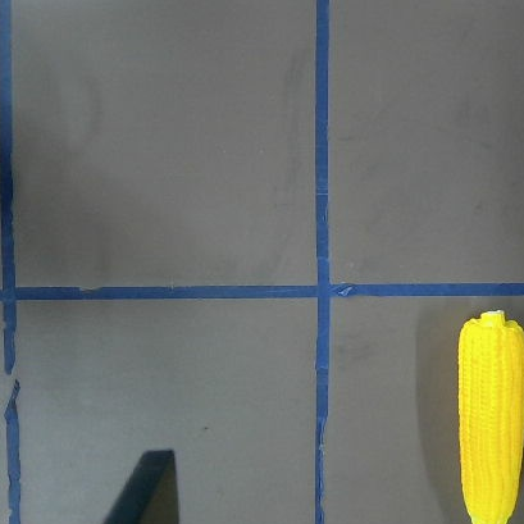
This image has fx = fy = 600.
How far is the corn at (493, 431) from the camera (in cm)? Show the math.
Real size ≈ 4.6 cm
Edge pixels: (459, 431), (523, 431)
Apparent size = 523 − 459 = 64 px
Depth = focal length × real size / apparent size = 600 × 4.6 / 64 = 43.1 cm
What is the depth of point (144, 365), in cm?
46.8
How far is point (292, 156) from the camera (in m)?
0.463
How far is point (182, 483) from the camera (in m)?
0.475
